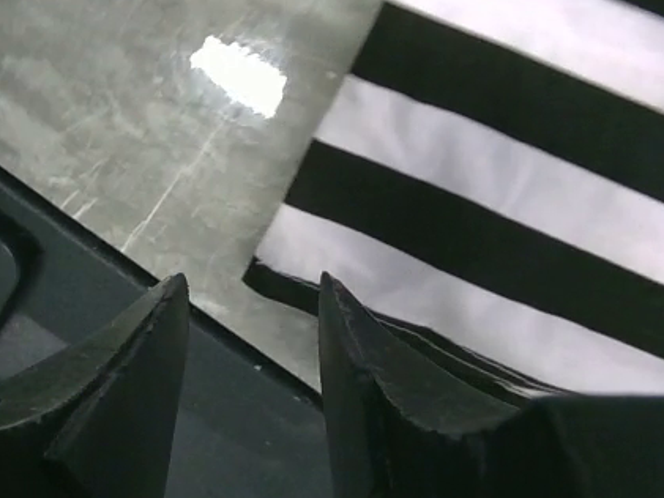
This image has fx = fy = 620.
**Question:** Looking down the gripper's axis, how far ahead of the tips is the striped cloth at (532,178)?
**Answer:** Approx. 29mm

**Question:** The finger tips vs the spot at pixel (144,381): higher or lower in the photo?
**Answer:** Higher

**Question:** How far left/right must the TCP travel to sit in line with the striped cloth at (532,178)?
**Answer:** Right: 72mm

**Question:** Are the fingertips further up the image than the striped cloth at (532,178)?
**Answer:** No

